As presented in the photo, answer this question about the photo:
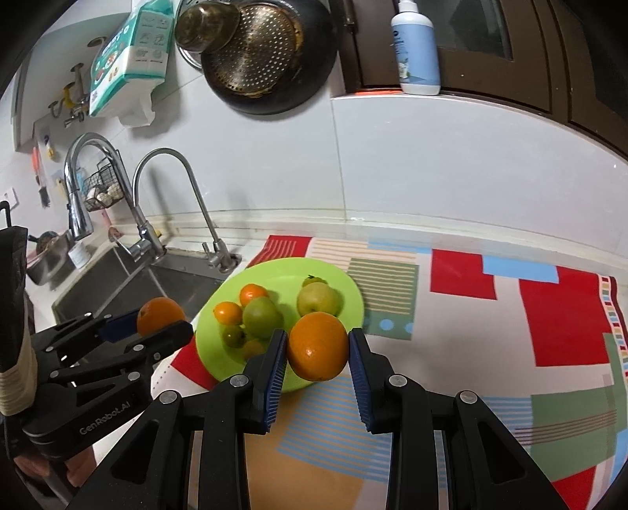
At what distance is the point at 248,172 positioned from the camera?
1.348 ft

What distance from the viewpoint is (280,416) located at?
0.685 ft

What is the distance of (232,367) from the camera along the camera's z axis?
24.7 centimetres

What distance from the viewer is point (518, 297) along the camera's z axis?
0.26 m

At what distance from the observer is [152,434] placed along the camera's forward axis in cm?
4.6

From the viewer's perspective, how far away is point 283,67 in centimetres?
23.1

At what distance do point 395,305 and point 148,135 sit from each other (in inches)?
25.55

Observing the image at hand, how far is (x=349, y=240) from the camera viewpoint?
0.40 metres

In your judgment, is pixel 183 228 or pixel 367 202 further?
pixel 183 228

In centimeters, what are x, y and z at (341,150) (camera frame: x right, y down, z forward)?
(3.5, -17.9, 33.0)

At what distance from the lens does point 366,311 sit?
0.30 metres

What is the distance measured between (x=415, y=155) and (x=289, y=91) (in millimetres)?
197

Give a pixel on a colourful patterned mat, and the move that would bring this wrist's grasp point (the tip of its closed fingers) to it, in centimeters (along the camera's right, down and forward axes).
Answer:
(490, 334), offset (21.1, 4.2, 10.5)

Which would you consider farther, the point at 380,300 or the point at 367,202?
the point at 367,202

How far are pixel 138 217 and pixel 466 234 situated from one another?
2.303 ft

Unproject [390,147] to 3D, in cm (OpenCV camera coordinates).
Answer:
(10.4, -17.3, 30.2)

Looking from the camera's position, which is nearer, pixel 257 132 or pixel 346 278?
pixel 346 278

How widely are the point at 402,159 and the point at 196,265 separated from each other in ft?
1.48
